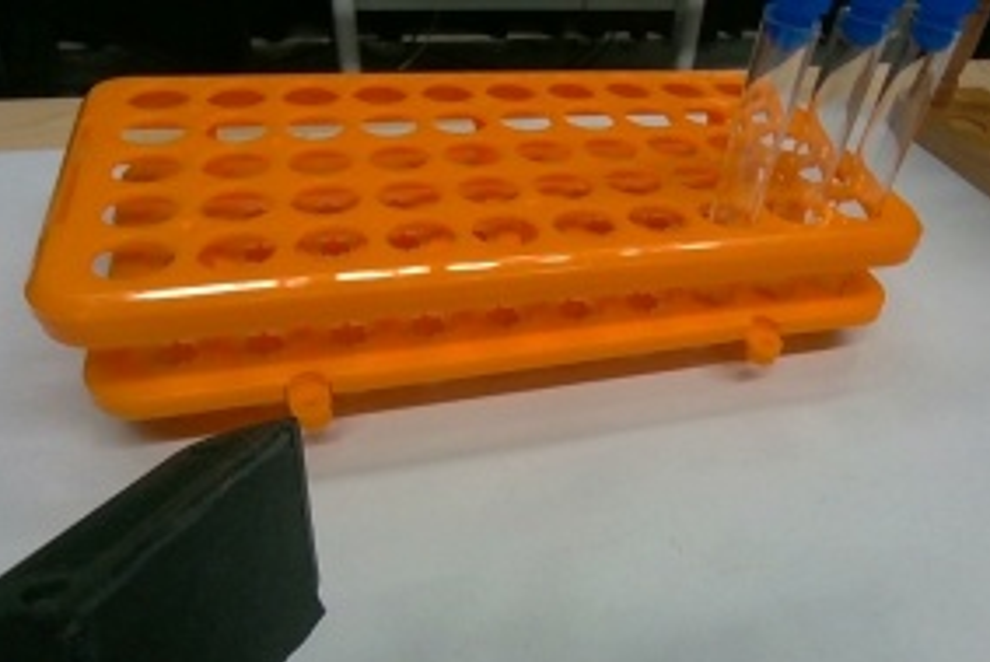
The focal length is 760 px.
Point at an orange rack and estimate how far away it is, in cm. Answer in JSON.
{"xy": [327, 236], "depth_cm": 19.9}
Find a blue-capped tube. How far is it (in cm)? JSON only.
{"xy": [750, 155], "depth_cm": 21.2}
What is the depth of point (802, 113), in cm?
20.7
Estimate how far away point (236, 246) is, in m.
0.193
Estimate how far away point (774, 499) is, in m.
0.215
